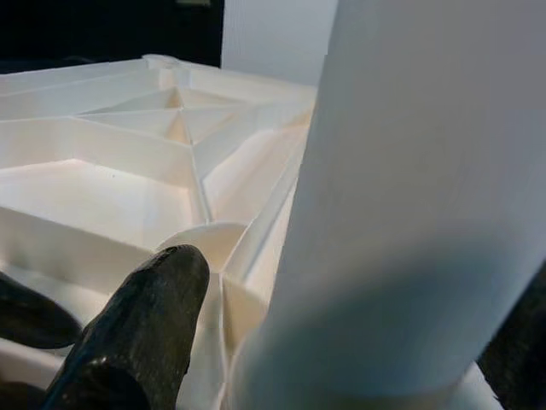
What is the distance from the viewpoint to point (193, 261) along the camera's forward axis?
91 mm

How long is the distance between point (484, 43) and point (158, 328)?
8.5 cm

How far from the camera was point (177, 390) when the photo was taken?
7.6cm

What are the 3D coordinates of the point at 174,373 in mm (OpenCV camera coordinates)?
(-22, 38, 75)

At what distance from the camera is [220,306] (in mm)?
106

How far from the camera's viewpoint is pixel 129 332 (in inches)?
2.36

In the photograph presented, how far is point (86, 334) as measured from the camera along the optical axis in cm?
6.6

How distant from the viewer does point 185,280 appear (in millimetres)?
79

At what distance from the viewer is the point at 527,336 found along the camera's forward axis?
0.065m

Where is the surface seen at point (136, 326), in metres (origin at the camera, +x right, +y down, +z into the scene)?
(-0.024, 0.022, 0.061)

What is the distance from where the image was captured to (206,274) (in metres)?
0.096

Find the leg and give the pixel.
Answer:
(409, 214)
